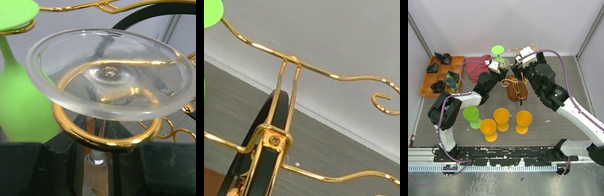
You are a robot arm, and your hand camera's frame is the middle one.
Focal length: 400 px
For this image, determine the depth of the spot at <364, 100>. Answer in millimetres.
680
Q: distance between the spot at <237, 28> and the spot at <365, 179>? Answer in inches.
12.9
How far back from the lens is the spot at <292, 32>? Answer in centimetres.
63.8
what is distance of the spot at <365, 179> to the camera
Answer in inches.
26.0
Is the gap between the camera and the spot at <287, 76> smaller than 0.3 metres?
No.
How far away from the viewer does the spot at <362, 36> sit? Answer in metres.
0.605
